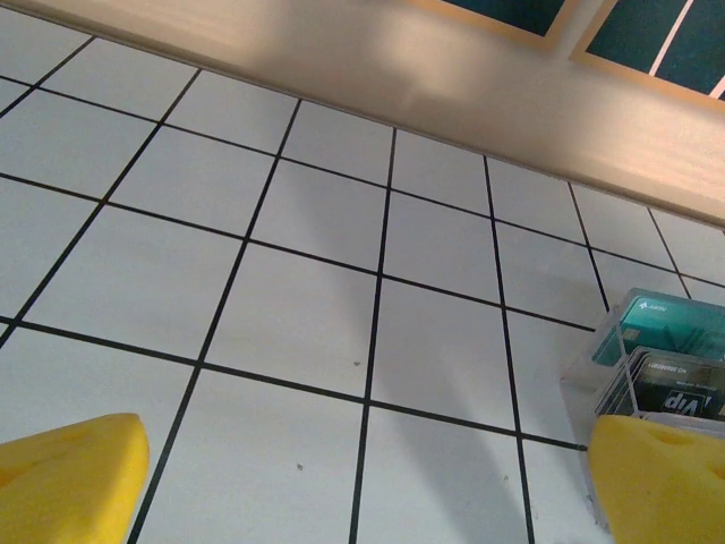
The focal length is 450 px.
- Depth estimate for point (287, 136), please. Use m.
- Roughly 0.404 meters.
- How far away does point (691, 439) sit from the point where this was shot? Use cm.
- Looks like 7.8 centimeters.
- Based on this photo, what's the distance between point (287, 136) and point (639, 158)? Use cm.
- Looks like 39.0 centimeters.
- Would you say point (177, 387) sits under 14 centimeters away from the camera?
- Nope
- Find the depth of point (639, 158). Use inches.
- Its depth is about 19.6 inches.
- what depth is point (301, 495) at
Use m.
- I'd say 0.226 meters.
